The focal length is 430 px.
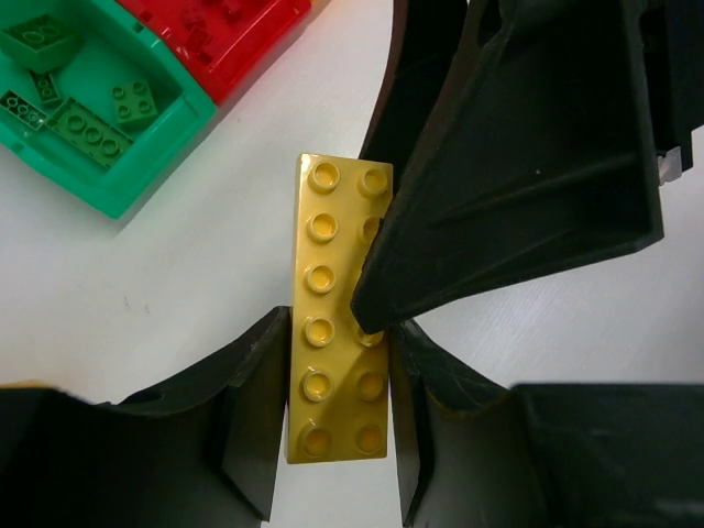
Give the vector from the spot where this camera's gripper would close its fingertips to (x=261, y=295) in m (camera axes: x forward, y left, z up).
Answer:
(0.215, 0.073, -0.005)

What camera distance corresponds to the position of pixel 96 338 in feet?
1.126

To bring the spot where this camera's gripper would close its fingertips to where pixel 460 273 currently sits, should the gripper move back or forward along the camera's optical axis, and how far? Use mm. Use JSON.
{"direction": "back", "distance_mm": 34}

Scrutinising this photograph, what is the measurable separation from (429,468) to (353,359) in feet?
0.228

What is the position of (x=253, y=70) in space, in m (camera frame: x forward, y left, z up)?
(0.378, 0.090, 0.176)

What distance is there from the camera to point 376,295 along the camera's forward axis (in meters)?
0.115

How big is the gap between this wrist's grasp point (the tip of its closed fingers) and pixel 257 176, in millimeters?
255

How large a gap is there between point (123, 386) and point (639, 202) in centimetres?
36.8

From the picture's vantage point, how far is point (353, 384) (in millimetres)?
132

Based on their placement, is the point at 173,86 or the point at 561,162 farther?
the point at 173,86

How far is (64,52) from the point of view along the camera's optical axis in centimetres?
34.0

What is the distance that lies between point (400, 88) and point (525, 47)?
54 millimetres

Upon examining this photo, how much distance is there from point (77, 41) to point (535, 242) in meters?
0.402

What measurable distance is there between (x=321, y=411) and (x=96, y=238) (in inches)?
12.06

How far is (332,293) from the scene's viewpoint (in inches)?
5.26

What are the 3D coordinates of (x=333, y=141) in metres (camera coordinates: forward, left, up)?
(0.383, 0.019, 0.114)

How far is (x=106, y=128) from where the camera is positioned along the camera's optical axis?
34.7 cm

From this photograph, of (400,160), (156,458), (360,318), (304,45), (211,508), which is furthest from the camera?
(304,45)

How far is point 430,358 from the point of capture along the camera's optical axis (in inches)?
3.84

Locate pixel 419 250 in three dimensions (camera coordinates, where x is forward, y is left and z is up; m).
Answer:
(0.110, -0.016, 0.005)

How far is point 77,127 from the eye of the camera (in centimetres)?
34.3

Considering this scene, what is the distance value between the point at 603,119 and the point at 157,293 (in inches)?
13.41

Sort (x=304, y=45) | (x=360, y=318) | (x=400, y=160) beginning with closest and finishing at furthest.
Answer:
(x=360, y=318) < (x=400, y=160) < (x=304, y=45)

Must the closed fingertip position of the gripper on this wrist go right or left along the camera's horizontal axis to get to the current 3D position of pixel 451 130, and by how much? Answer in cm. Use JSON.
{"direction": "right", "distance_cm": 2.7}

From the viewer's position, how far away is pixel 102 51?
0.354 m

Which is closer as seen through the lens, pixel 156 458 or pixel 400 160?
pixel 156 458

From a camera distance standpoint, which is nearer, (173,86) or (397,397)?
(397,397)
